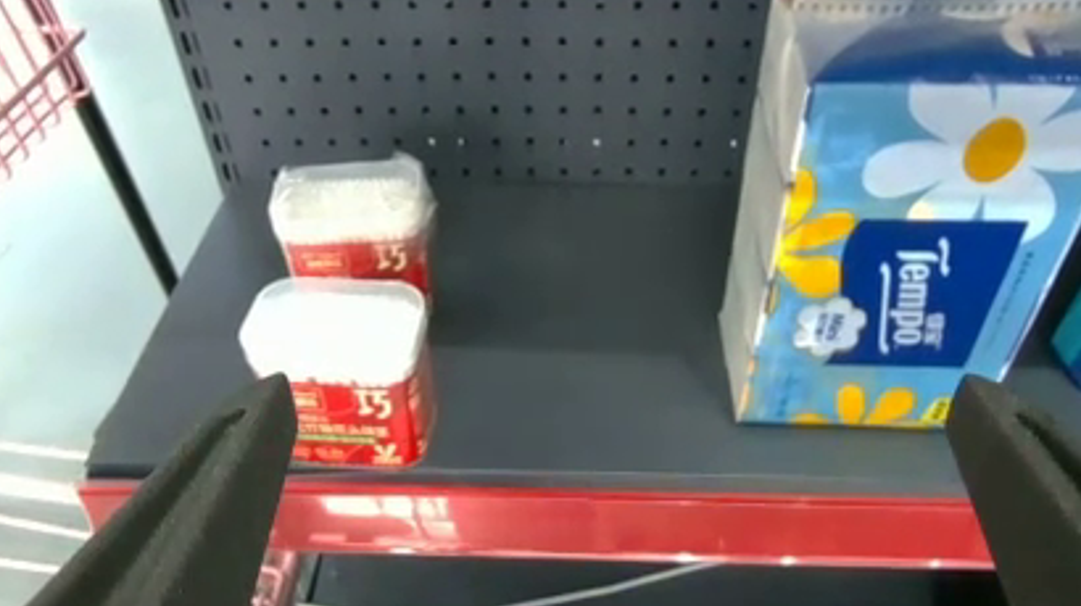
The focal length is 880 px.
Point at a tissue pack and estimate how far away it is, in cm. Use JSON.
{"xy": [937, 212], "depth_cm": 39.7}
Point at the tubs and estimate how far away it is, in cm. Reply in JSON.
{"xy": [338, 367], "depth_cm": 43.2}
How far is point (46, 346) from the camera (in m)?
1.307
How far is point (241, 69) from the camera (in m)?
0.632
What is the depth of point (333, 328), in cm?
44.1
